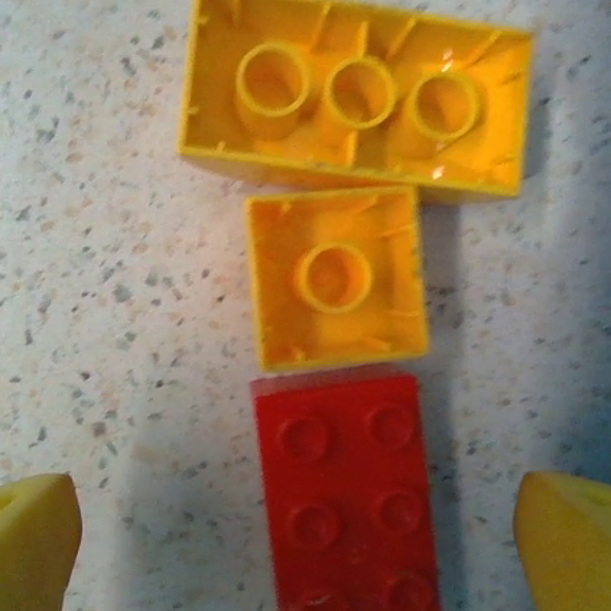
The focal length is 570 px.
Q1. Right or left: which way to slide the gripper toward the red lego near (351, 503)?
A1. Right

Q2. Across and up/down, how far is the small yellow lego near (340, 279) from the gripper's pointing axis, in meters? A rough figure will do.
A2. Right 0.01 meters; up 0.03 meters

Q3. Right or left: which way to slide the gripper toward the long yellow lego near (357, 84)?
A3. Right

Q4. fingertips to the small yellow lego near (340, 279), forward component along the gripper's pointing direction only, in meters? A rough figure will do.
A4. 0.03 meters

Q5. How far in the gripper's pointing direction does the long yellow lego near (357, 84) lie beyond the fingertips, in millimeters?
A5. 44 millimeters

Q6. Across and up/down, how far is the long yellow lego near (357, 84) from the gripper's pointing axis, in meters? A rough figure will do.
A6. Right 0.01 meters; up 0.06 meters

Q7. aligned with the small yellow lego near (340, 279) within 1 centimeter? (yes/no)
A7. No

